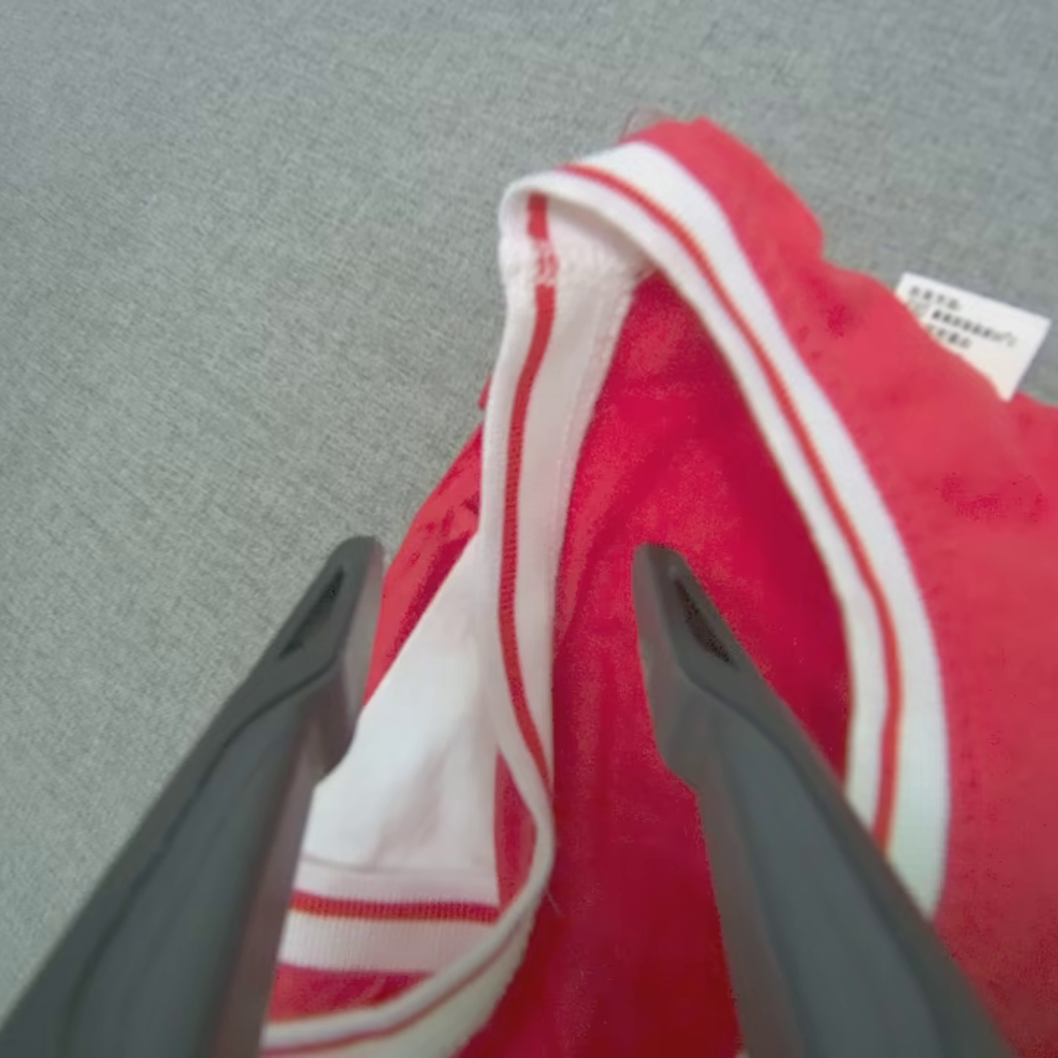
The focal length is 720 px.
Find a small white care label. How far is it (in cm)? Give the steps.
Pixel: (991, 332)
Opposite edges: (897, 289), (1032, 361)
Span in the image = √((1032 - 897)² + (361 - 289)²) = 153 px
Physical span ≈ 2.8 cm
Distance from the camera = focal length · physical span / span in the image = 720 · 2.8 / 153 = 13.2 cm
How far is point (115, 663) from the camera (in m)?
0.17
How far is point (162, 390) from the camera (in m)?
0.18
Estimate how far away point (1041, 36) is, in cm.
15.1
